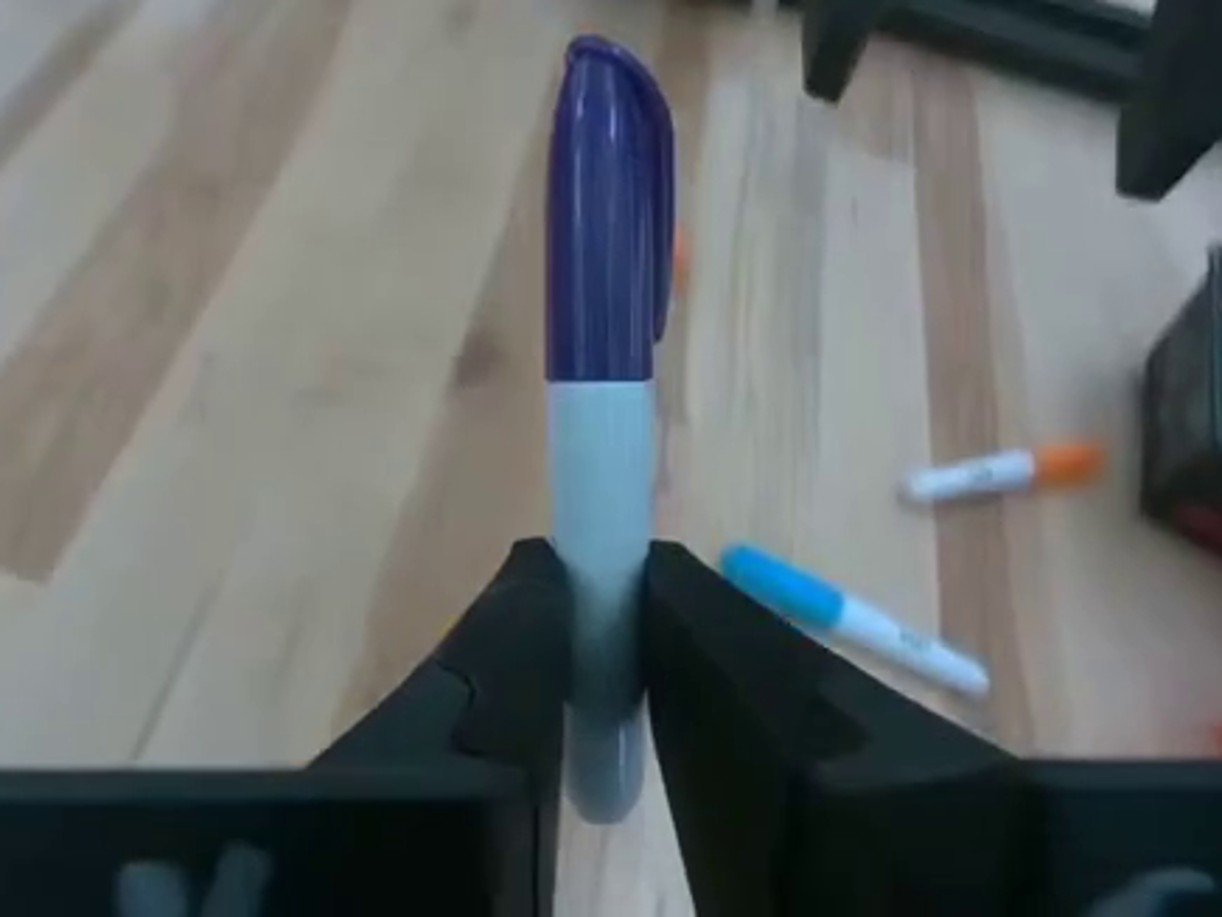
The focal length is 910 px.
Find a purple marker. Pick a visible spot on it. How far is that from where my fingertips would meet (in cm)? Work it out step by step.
Where the fingertips would meet: at (600, 572), depth ≈ 10.9 cm
Purple marker: at (612, 121), depth ≈ 9.4 cm
Ahead = object depth - fingertip depth = 9.4 - 10.9 = -1.5 cm
Right of the fingertips ≈ 0.0 cm
Down from the fingertips ≈ -4.9 cm
Straight-line distance = √(ahead² + right² + down²) = √((-1.5)² + 0.0² + (-4.9)²) = 5.1 cm
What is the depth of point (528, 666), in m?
0.07
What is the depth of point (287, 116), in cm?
36.6
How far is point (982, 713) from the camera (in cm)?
27.7
